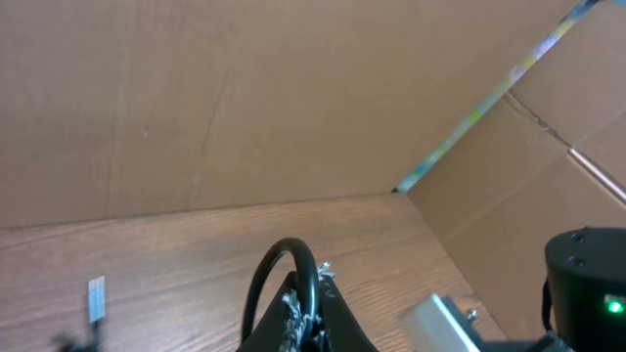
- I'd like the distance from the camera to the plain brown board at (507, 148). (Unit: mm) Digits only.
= 842
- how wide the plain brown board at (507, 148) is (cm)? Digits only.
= 20.5
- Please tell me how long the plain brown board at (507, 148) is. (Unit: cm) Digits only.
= 42.8
